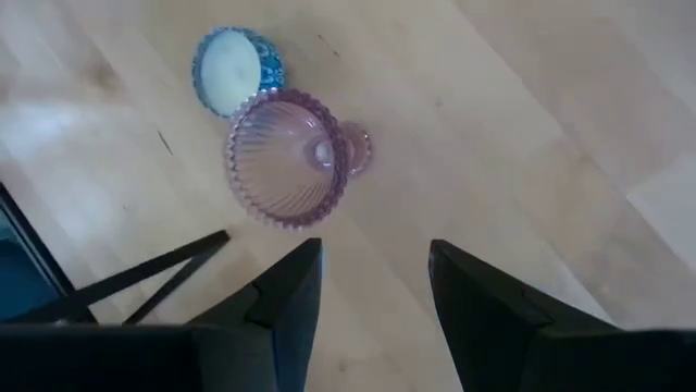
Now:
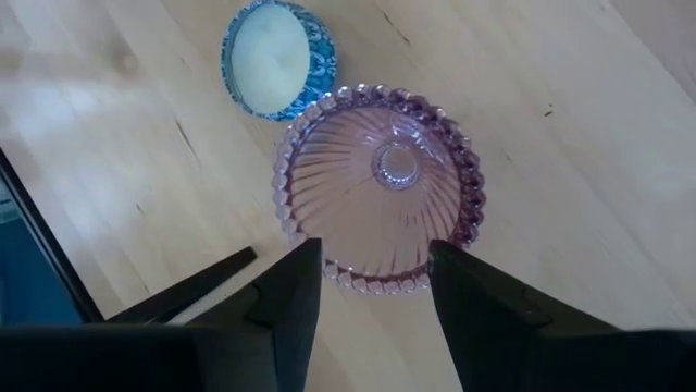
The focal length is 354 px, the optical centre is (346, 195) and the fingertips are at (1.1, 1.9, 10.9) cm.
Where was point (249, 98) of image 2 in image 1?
[216, 104]
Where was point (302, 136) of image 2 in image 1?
[239, 127]
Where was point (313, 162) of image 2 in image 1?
[252, 149]
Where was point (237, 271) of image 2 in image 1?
[214, 253]
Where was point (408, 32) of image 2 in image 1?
[338, 48]
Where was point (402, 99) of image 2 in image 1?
[305, 99]
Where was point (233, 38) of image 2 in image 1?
[201, 57]
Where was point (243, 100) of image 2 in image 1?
[211, 106]
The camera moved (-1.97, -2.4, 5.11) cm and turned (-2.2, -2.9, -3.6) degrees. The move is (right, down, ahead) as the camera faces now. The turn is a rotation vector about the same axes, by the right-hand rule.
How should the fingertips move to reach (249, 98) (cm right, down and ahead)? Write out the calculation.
Match in image 1: (216, 104)
Lens distortion: small
Without the rotation = (216, 104) rotated by (2.2, 2.9, 3.6) degrees = (241, 84)
Disparity in y = 84 - 98 = -14 px
Pixels from centre = 84 - 195 = -111 px
Depth = (focal length × move down - pixels from centre × move ahead) / disparity = (354 × (-2.4) - (-111) × 5.11) / (-14) = (-849.6 - (-567.21)) / (-14) = -282.39 / (-14) = 20.2 cm
Right of the camera = (x - centre x) × depth / focal length = (249 - 346) × 20.2 / 354 = -5.5 cm
Down from the camera = (y - centre y) × depth / focal length = (98 - 195) × 20.2 / 354 = -5.5 cm
Offset = (right, down, depth) - fingertips = (-5.5, -5.5, 20.2) - (1.1, 1.9, 10.9) = (-6.6, -7.4, 9.3) cm
Between the fingers? no
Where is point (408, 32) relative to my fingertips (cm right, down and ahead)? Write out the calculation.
Match in image 1: (338, 48)
Lens distortion: small
Without the rotation = (338, 48) rotated by (2.2, 2.9, 3.6) degrees = (366, 32)
Disparity in x = 366 - 408 = -42 px
Pixels from centre = 366 - 346 = 20 px
Depth = (focal length × move right - pixels from centre × move ahead) / disparity = (354 × (-1.97) - 20 × 5.11) / (-42) = (-697.38 - 102.2) / (-42) = -799.58 / (-42) = 19.0 cm
Right of the camera = (x - centre x) × depth / focal length = (408 - 346) × 19.0 / 354 = 3.3 cm
Down from the camera = (y - centre y) × depth / focal length = (32 - 195) × 19.0 / 354 = -8.7 cm
Offset = (right, down, depth) - fingertips = (3.3, -8.7, 19.0) - (1.1, 1.9, 10.9) = (2.2, -10.6, 8.1) cm
Between the fingers? no
